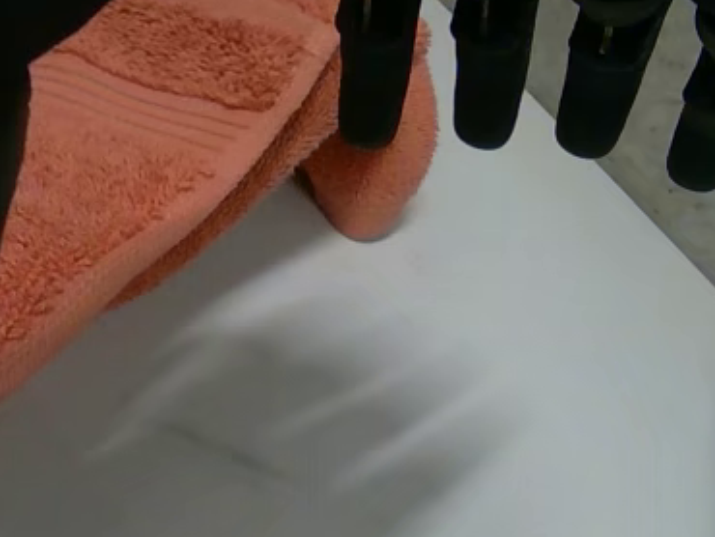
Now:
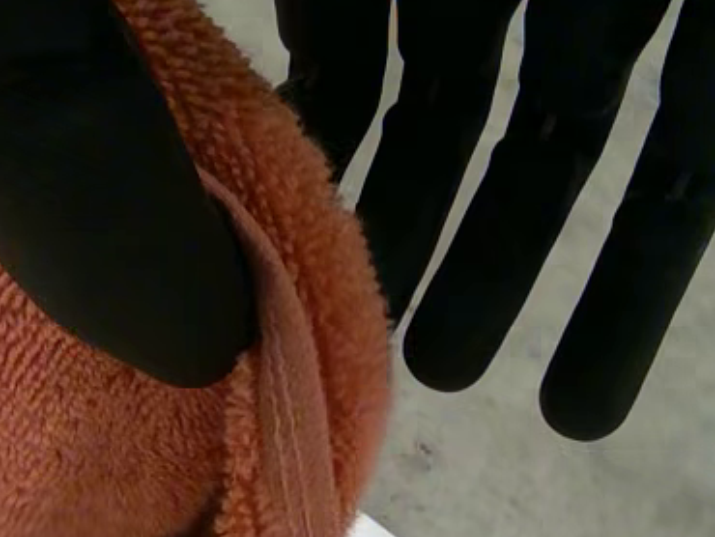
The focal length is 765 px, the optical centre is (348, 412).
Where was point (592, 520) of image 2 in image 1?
out of view
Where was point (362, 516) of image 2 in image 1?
[633, 206]
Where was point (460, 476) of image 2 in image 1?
out of view
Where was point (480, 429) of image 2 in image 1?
out of view
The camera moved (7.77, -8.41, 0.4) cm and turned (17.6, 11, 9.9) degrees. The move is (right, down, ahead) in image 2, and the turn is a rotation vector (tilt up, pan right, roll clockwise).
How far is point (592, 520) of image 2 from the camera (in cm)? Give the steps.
Match in image 1: out of view, so can't triangulate
Estimated depth ≈ 59.5 cm
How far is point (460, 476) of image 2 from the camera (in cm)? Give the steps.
Match in image 1: out of view, so can't triangulate
Estimated depth ≈ 62.9 cm
